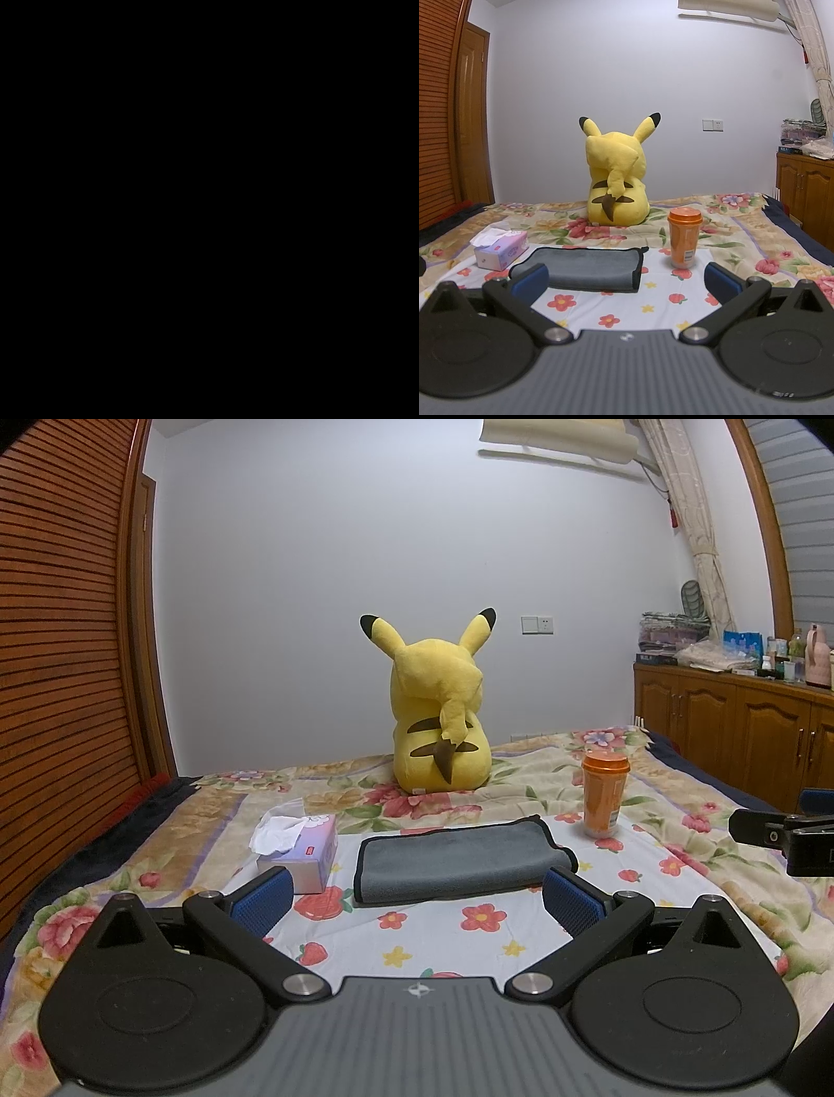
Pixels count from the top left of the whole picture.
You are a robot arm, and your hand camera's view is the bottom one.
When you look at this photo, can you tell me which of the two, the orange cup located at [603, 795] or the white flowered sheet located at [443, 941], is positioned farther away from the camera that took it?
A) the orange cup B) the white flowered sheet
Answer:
A
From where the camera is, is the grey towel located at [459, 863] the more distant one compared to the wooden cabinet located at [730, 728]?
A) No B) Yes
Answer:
A
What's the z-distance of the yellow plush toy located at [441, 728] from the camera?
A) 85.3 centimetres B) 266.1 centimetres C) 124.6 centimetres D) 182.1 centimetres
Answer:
A
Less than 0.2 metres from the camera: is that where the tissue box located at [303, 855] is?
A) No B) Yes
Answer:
A
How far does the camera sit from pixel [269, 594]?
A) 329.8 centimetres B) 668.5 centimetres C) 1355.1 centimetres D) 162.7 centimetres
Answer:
D
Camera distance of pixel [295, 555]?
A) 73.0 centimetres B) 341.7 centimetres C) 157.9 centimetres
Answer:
C
